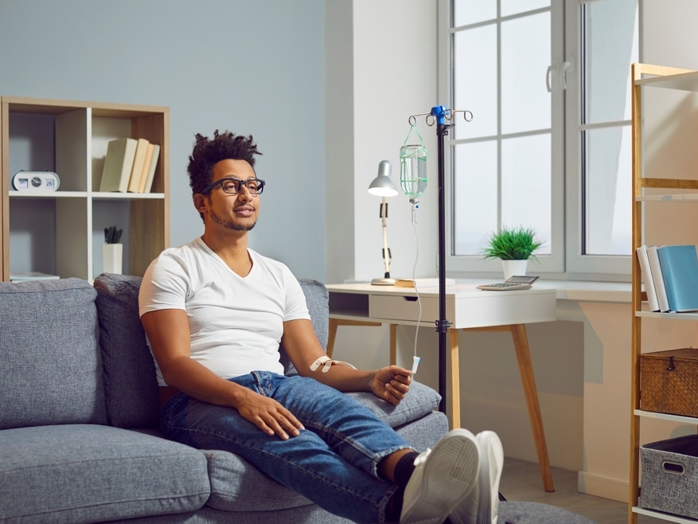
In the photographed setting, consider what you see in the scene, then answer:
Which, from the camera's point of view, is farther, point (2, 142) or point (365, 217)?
point (365, 217)

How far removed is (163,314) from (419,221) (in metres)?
2.17

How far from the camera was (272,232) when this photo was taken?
4.08 m

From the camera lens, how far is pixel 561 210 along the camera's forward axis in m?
3.78

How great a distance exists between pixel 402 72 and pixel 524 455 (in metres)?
1.83

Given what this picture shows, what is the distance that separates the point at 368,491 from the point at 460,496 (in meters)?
0.25

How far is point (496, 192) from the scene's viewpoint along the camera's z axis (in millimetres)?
4120

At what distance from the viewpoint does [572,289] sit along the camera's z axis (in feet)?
10.8

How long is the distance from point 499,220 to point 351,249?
2.27 ft

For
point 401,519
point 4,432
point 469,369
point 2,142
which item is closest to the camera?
point 401,519

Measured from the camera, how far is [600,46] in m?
3.65

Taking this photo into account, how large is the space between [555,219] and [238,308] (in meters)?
1.82

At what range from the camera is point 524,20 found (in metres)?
3.96

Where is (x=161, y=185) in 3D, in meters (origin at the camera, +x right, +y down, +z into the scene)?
(-0.73, -0.30, 3.50)

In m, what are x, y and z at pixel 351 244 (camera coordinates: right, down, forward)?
(0.01, -0.08, 4.10)

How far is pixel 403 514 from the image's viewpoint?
1.81 meters

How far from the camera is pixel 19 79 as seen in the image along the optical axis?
344 centimetres

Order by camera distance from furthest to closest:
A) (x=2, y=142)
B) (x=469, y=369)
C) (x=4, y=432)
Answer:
(x=469, y=369), (x=2, y=142), (x=4, y=432)

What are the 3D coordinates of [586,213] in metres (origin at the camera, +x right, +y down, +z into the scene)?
(0.99, -0.20, 3.73)

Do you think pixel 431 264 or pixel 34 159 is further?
pixel 431 264

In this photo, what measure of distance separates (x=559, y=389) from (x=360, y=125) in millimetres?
1468

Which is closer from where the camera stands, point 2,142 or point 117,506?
point 117,506

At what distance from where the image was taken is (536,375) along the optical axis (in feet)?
12.2
